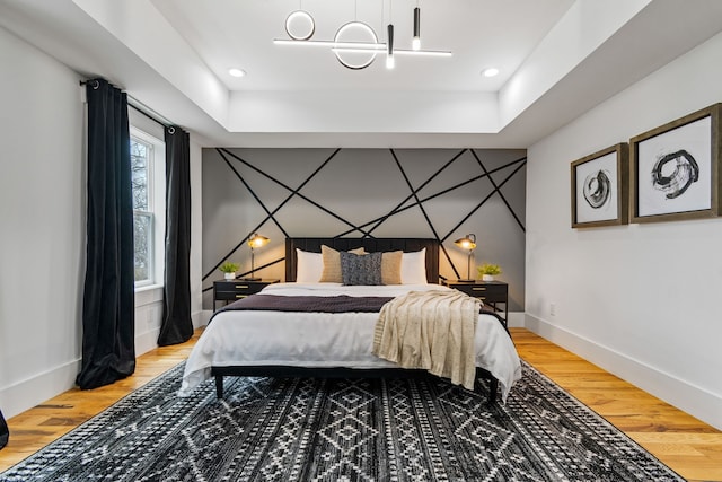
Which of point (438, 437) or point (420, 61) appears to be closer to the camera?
point (438, 437)

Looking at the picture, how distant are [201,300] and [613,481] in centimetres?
472

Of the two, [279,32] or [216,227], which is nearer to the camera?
[279,32]

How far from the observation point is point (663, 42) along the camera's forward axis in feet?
8.02

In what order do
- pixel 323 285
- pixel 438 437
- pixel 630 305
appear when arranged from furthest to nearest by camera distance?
pixel 323 285 → pixel 630 305 → pixel 438 437

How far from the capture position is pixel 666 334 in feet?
9.08

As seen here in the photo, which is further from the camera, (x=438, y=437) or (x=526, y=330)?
(x=526, y=330)

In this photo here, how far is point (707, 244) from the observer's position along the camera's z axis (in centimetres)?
246

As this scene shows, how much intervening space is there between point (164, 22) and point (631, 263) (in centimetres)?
410

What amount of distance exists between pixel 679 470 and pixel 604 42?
2418mm

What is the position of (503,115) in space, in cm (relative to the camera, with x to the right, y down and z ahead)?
(152, -134, 419)

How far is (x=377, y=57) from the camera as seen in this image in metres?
3.58

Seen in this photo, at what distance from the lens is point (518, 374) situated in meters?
2.66

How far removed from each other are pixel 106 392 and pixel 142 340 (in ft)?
3.32

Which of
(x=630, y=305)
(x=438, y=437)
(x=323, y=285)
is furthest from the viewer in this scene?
(x=323, y=285)

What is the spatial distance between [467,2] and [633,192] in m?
1.90

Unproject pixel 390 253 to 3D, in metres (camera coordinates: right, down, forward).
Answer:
(0.35, 0.15, 4.59)

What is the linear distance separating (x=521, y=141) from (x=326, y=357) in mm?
3656

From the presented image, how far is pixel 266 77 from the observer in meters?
4.01

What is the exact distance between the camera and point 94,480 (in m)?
1.81

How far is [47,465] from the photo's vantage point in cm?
191

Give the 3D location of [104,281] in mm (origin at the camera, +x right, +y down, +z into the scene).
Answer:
(-2022, 320, 3094)

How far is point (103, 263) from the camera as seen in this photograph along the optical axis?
306 centimetres
